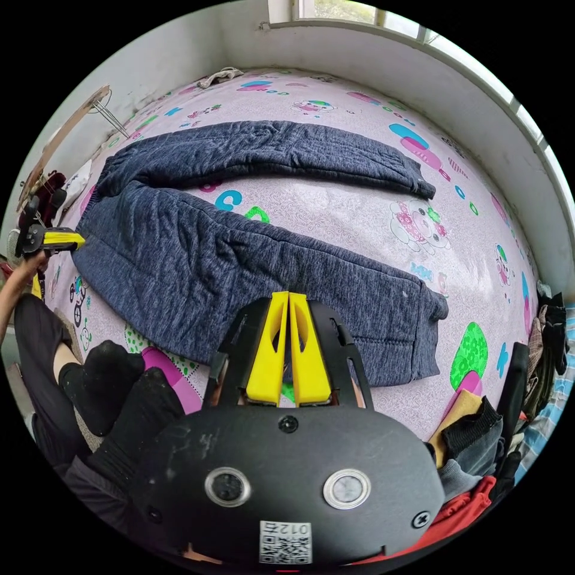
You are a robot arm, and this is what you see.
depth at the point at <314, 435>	1.6 inches
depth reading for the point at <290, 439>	1.6 inches
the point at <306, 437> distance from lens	1.6 inches
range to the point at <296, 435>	1.6 inches
